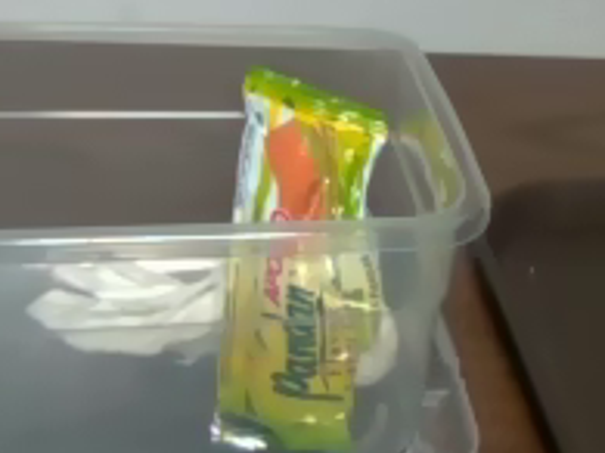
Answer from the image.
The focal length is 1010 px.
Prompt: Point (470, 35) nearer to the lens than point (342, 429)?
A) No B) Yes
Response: A

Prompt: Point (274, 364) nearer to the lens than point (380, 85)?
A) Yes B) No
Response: A

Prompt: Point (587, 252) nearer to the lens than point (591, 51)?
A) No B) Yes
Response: B

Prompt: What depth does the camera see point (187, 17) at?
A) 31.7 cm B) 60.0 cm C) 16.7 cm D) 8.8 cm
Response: B

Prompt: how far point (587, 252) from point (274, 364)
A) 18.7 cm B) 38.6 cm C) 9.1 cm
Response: A

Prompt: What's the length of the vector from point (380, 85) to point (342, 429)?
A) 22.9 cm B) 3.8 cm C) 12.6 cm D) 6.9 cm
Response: C

